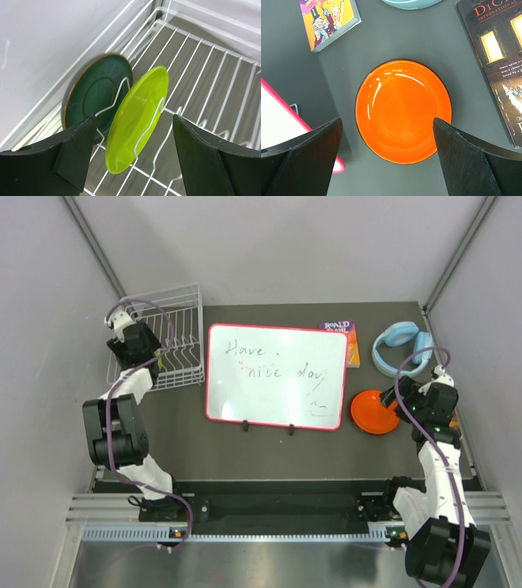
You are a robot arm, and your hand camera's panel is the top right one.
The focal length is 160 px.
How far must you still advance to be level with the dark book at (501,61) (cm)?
That'd be 7.4 centimetres.
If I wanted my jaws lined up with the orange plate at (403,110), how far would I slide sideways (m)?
Maybe 0.023 metres to the right.
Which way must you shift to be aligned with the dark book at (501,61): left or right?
Right, judging by the image.
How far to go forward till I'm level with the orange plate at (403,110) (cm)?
6.5 centimetres forward.
